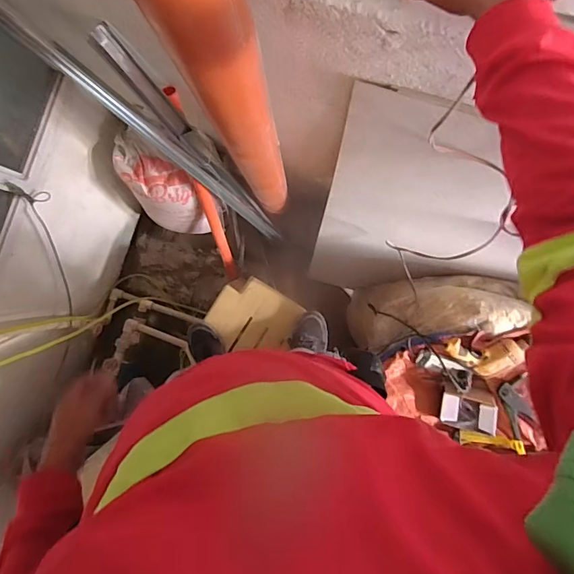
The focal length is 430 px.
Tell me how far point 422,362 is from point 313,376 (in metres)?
1.060

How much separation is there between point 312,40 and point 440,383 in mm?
1120

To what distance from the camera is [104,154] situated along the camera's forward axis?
1.409 meters

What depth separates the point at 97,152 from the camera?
1377 millimetres

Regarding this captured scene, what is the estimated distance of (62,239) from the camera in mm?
1330

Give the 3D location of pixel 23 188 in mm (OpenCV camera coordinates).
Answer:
(-697, -261, 1078)

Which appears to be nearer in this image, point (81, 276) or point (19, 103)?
point (19, 103)

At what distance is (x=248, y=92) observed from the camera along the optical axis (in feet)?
1.897

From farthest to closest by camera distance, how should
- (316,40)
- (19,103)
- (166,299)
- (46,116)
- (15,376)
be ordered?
(166,299)
(15,376)
(46,116)
(19,103)
(316,40)

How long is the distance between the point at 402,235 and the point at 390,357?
381mm

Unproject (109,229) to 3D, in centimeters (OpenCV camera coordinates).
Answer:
(-71.6, -23.5, 168.3)

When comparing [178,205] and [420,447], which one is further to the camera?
[178,205]

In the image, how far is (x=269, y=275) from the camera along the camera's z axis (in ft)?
6.590

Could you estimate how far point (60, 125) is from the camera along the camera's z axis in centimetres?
114.9

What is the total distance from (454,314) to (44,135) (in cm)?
127.0

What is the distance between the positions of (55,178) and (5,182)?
221mm

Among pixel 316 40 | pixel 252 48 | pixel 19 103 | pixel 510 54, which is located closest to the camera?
pixel 510 54

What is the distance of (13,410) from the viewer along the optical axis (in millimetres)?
1510

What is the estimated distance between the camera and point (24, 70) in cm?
94.6

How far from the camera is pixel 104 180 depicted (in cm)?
150.4

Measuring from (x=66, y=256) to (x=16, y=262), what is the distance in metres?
0.213

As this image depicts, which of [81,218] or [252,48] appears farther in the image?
[81,218]

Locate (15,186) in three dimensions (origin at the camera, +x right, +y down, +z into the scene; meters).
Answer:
(-0.683, -0.253, 1.027)
